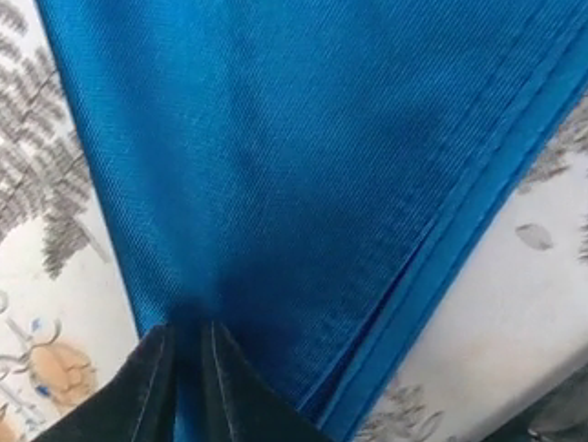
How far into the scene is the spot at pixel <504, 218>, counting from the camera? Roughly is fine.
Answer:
5 inches
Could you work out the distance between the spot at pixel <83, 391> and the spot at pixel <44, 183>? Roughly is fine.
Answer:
3 inches
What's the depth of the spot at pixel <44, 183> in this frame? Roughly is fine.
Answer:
6 inches
